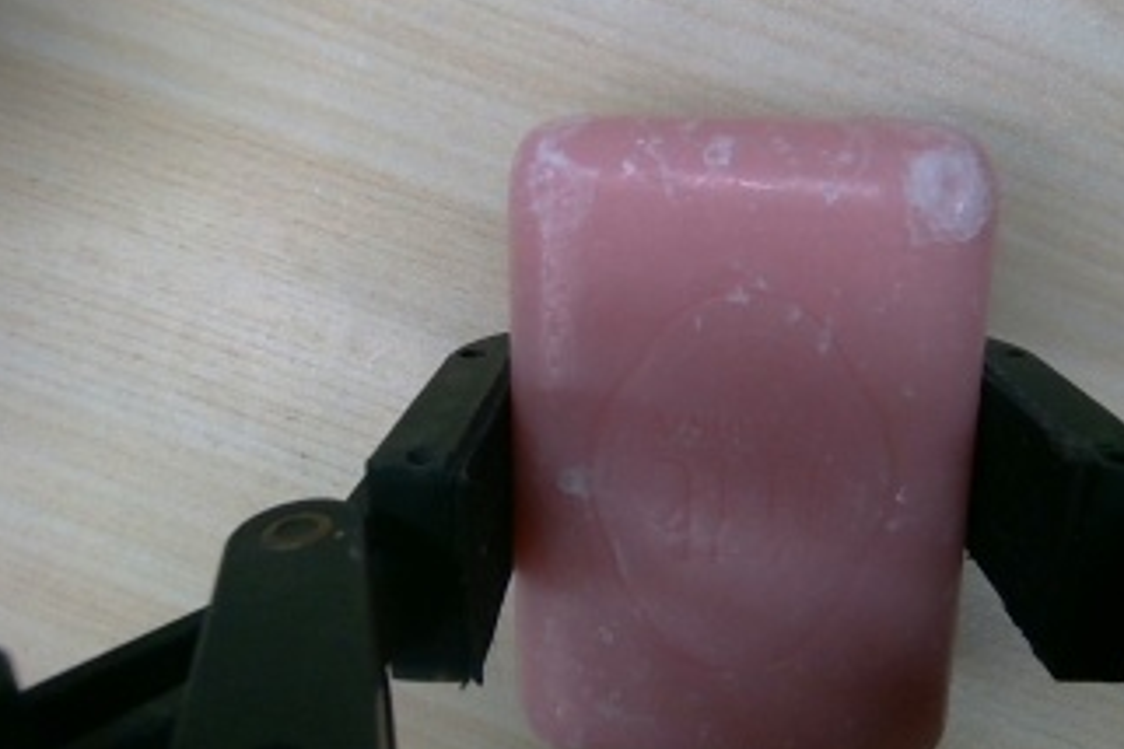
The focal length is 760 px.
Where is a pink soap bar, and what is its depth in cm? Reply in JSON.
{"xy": [747, 271], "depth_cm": 7.0}
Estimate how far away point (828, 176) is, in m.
0.07
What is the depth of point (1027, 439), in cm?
7.5
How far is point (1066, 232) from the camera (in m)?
0.11
